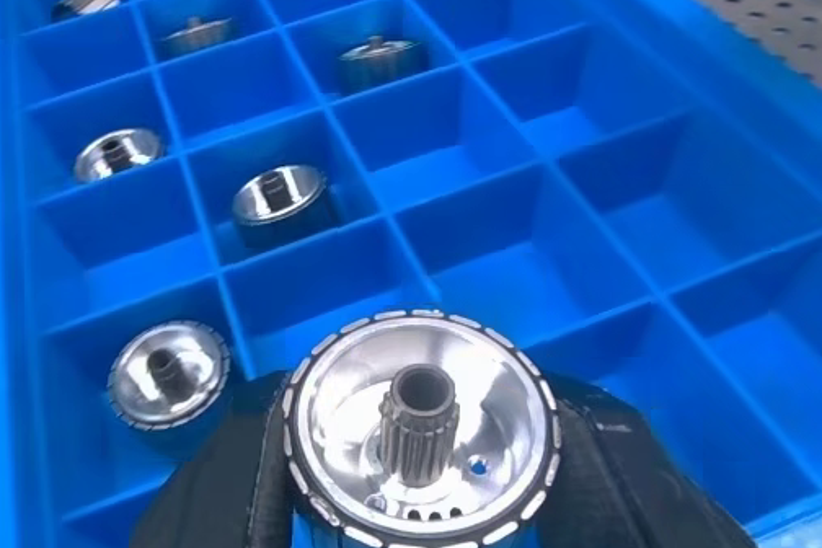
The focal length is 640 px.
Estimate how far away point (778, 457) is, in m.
0.130
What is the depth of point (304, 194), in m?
0.205
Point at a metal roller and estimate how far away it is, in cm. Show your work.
Position in the image: (423, 437)
Endpoints: (294, 484), (556, 423)
Size in pixels = sqrt((556 - 294)**2 + (484 - 423)**2) = 269 px
Physical size ~ 3.5 cm
Distance = focal length * physical size / size in pixels = 640 * 3.5 / 269 = 8.3 cm
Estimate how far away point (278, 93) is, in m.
0.262
